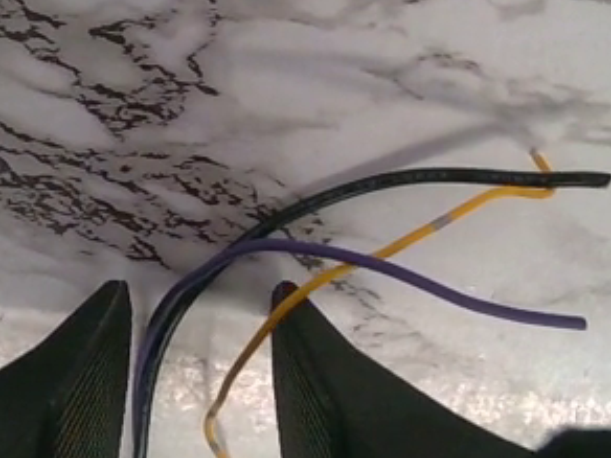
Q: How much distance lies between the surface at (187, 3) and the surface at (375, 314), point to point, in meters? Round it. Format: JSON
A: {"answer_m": 0.07}
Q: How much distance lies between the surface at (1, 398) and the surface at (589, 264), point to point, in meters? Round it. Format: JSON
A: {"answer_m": 0.11}
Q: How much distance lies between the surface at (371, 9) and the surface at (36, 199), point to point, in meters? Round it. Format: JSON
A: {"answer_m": 0.07}
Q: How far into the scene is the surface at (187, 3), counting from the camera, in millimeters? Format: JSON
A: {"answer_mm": 131}
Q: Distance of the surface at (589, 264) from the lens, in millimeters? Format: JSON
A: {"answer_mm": 159}
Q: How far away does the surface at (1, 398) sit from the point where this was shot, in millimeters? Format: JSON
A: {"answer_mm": 88}
